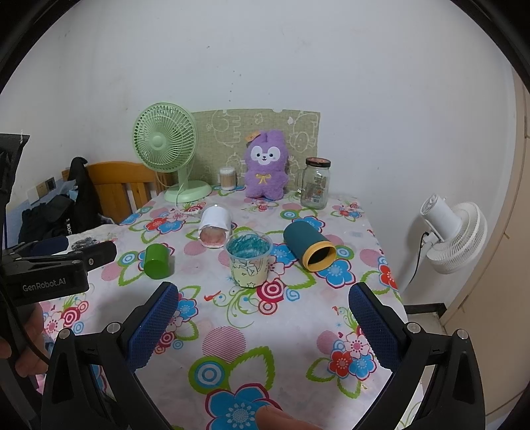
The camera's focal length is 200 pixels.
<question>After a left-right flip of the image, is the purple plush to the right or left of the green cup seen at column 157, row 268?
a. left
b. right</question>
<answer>a</answer>
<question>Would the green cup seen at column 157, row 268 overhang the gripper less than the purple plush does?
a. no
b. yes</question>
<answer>b</answer>
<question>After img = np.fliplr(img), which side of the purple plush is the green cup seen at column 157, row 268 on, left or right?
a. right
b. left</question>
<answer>a</answer>
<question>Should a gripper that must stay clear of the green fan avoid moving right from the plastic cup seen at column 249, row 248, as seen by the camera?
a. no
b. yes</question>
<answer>a</answer>
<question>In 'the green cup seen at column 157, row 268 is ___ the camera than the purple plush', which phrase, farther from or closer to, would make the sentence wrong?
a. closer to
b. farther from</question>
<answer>b</answer>
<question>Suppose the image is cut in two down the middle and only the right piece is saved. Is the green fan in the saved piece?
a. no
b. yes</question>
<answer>a</answer>
